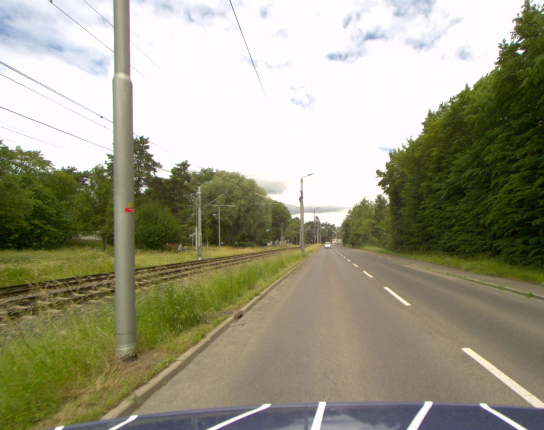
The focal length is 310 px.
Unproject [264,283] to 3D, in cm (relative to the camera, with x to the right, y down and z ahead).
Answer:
(-20, 268, 1219)

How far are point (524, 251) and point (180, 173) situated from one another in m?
45.1

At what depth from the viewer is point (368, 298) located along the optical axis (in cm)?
868

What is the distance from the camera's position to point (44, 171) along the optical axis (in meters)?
49.2

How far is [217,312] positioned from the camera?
7339 mm

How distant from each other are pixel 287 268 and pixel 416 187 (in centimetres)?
1512

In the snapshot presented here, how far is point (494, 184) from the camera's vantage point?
1517 cm

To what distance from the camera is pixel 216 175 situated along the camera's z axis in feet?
243

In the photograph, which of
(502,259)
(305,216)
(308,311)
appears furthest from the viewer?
(305,216)

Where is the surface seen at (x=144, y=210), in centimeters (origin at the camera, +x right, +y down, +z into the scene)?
(-1621, -34, 4526)

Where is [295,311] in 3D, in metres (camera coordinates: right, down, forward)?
(0.63, 2.37, 7.52)

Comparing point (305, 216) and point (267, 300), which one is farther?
point (305, 216)

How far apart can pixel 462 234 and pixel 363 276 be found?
35.5 ft

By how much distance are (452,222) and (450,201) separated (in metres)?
1.88

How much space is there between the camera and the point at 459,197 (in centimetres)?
2324

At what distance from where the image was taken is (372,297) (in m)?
8.83

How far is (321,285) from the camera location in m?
11.9

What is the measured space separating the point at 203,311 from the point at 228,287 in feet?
5.31

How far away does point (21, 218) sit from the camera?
25060 millimetres

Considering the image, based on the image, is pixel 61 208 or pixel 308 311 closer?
pixel 308 311

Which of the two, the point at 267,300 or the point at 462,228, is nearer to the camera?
the point at 267,300

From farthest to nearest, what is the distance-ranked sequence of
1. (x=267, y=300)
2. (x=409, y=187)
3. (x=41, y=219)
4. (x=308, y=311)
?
(x=41, y=219) > (x=409, y=187) > (x=267, y=300) > (x=308, y=311)

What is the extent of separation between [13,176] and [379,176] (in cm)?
3112
